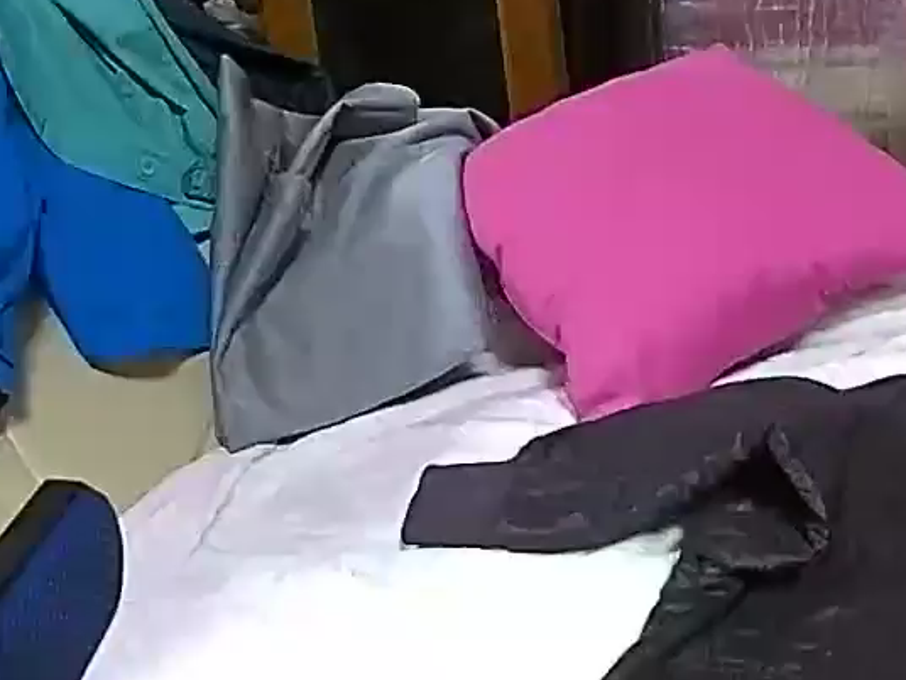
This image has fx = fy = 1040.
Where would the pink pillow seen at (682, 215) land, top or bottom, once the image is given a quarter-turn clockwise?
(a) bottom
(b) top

a

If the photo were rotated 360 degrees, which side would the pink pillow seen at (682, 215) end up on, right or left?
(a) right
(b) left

a

